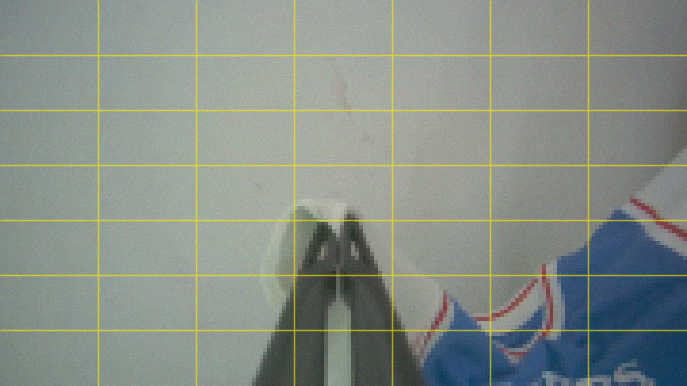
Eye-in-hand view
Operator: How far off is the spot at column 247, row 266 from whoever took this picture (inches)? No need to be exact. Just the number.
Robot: 17
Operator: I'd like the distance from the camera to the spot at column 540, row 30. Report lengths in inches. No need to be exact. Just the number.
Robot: 18
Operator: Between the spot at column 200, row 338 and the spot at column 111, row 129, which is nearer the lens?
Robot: spot at column 111, row 129
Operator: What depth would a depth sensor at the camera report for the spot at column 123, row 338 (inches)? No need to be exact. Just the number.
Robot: 16
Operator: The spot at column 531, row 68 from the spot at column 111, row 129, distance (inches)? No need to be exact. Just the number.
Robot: 26
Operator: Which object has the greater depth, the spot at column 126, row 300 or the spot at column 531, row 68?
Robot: spot at column 531, row 68
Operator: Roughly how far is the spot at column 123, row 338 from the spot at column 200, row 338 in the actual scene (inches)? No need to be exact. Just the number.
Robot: 4
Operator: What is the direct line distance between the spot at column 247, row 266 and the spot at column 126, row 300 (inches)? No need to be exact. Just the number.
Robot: 7
